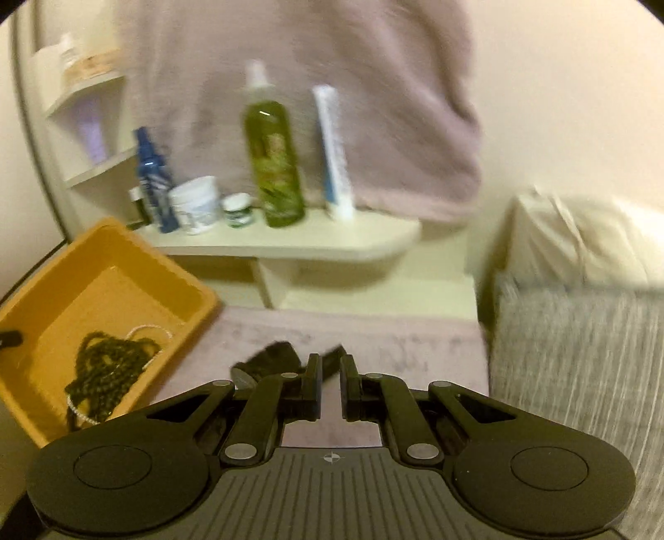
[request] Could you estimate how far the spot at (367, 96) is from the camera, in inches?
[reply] approx. 9.8 inches
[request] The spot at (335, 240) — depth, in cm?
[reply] approx. 28.8 centimeters
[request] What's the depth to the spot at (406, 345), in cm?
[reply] approx. 29.3 centimeters
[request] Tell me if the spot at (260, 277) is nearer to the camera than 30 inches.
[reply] yes
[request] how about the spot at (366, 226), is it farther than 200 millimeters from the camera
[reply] yes
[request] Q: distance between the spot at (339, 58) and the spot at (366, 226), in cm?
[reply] approx. 16.8 centimeters
